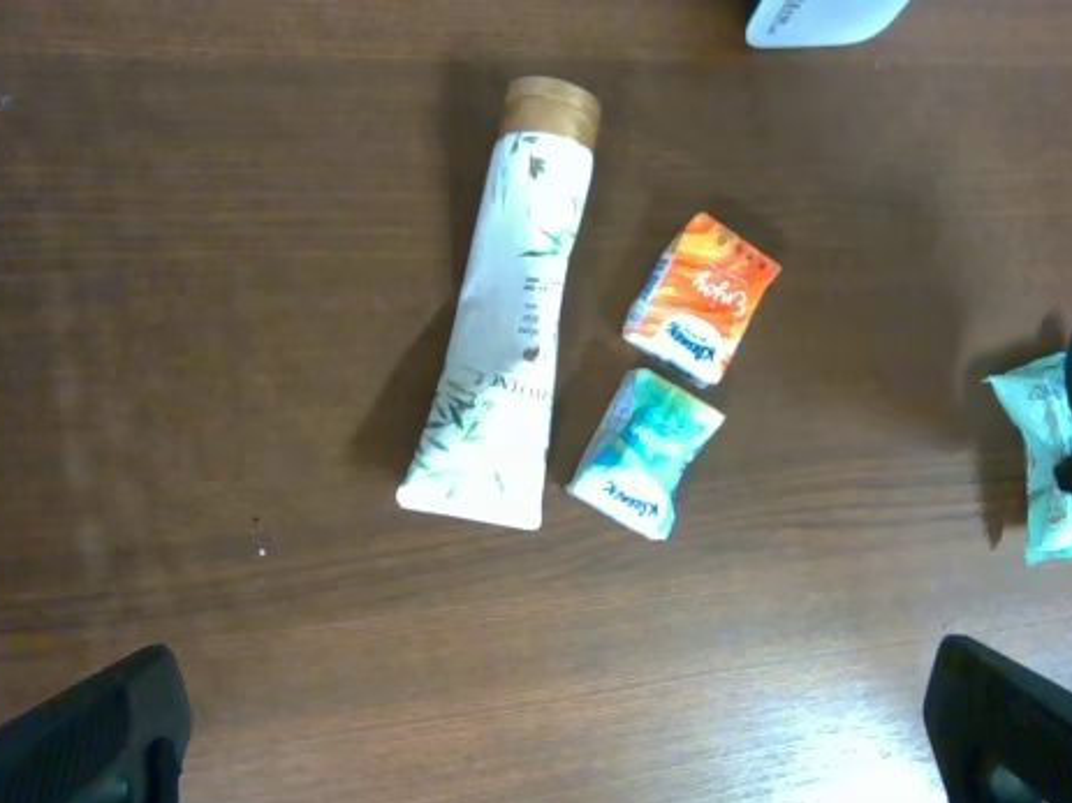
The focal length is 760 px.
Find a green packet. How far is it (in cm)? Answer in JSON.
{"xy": [661, 424], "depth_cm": 36.6}
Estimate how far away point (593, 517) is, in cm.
39.3
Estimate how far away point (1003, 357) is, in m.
0.45
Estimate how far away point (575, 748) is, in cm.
38.5
